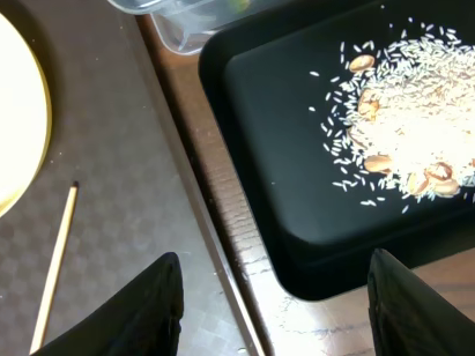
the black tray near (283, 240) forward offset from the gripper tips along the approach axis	0.157m
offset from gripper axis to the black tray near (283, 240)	0.011m right / 0.112m down
